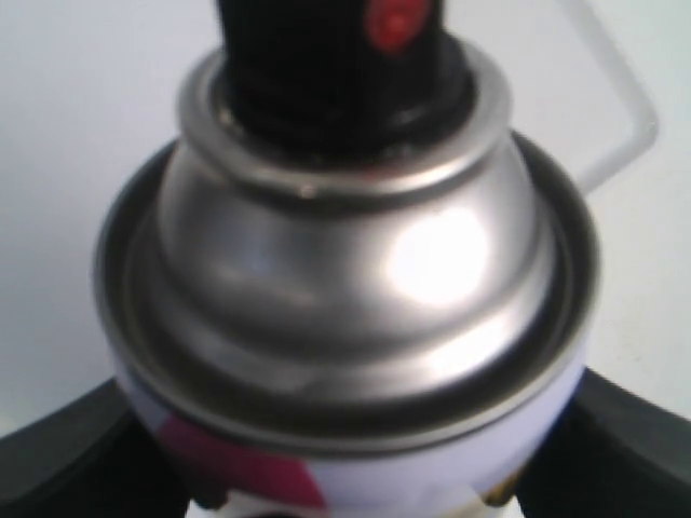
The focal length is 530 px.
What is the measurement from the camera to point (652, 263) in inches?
14.29

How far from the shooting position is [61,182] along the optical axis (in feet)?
0.778

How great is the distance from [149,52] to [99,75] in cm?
2.7

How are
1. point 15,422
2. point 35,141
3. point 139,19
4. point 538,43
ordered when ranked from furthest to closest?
point 538,43
point 139,19
point 35,141
point 15,422

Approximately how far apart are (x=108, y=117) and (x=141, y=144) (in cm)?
1.9

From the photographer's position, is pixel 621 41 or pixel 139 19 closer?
pixel 139 19

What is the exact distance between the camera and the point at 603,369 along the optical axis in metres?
0.326

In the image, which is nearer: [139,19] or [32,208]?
[32,208]

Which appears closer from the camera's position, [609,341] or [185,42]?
[185,42]

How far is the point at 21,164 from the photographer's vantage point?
0.233 meters

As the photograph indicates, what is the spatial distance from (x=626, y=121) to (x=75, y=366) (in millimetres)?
380

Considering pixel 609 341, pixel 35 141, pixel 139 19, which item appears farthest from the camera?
pixel 609 341

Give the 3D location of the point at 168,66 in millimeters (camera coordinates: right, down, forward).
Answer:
(-88, -85, 269)

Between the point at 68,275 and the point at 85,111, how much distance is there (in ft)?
0.253

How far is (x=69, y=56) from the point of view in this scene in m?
0.252

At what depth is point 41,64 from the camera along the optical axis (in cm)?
24.6

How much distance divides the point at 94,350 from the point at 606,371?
28.5 centimetres

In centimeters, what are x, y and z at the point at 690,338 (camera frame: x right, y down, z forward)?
(23.1, 6.9, 36.0)

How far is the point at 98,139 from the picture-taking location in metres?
0.247

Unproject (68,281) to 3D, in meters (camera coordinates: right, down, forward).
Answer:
(-0.118, 0.019, 0.229)

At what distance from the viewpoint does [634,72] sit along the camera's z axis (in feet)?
1.326

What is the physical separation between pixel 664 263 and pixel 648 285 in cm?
2.5

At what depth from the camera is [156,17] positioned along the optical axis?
0.896ft
